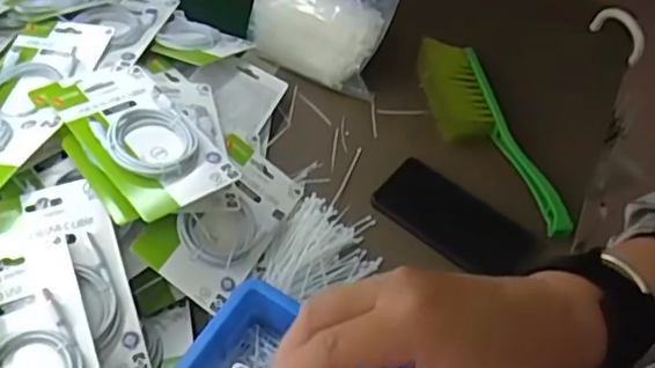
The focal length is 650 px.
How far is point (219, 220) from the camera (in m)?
0.613
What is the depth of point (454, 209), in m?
0.686
